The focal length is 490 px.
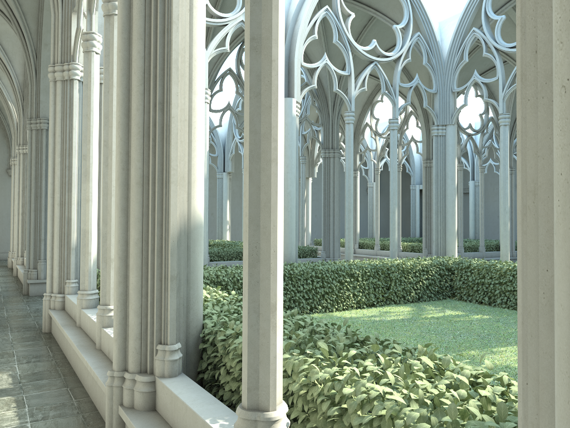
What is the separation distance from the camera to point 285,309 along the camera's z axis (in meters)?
8.41

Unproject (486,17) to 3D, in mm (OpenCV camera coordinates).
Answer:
(4511, -4399, 11066)

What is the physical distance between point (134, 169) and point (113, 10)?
2.50 meters

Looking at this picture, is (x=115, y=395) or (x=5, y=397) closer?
(x=115, y=395)

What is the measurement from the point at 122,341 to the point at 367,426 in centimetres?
208

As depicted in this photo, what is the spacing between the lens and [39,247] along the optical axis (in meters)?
11.3

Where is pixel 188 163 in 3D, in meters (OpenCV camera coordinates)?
(-0.73, -0.38, 3.74)

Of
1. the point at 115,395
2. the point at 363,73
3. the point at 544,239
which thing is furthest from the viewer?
the point at 363,73

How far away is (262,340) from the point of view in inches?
88.4

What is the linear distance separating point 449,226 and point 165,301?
9591mm

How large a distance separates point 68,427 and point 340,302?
5.67m

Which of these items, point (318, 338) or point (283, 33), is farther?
point (318, 338)

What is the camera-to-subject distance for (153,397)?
342 cm

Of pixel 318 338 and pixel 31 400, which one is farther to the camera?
pixel 31 400

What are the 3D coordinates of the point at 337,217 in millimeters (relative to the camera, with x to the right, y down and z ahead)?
(1681, 116, 15777)

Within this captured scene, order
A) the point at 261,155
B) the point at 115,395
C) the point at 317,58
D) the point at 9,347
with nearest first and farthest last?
1. the point at 261,155
2. the point at 115,395
3. the point at 9,347
4. the point at 317,58

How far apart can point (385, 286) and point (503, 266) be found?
2270mm

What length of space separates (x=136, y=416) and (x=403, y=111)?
60.0ft

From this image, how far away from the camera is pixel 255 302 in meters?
2.26

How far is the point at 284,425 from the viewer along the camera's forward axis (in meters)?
2.26

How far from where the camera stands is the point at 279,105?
234 centimetres

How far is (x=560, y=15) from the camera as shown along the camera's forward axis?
0.91 meters

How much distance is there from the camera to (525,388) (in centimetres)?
114
